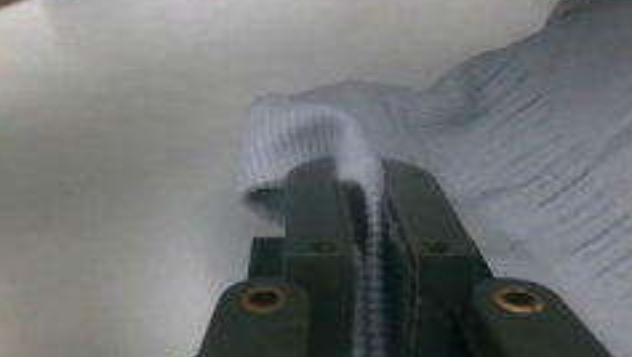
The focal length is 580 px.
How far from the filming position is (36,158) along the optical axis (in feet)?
0.607

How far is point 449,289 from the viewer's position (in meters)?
0.076

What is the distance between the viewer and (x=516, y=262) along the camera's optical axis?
0.127 metres

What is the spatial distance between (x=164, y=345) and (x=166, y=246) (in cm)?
2.8

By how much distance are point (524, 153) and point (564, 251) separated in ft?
0.105

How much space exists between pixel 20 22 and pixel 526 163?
0.659 ft

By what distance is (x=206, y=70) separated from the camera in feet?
0.649

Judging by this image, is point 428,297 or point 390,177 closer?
point 428,297

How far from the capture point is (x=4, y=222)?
17.2 cm

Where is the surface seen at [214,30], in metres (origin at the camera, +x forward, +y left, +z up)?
(0.209, 0.037, 0.054)

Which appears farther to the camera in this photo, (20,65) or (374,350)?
(20,65)

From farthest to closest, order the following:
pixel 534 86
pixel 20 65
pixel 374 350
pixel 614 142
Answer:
pixel 20 65, pixel 534 86, pixel 614 142, pixel 374 350

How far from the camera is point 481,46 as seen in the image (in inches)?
7.40

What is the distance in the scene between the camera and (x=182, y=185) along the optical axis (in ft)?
0.557

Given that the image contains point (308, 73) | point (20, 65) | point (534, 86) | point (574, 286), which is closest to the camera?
point (574, 286)

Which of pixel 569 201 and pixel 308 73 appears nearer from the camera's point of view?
pixel 569 201

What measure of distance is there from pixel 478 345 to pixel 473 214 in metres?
0.076

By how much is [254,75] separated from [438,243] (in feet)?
0.419

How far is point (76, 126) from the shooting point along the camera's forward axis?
0.626 feet

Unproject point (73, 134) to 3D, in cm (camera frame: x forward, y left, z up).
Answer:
(18.9, 8.0, 1.5)

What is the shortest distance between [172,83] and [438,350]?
0.479ft

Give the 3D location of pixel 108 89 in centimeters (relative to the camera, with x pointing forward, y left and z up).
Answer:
(19.9, 7.2, 3.1)

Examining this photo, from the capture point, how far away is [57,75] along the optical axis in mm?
207
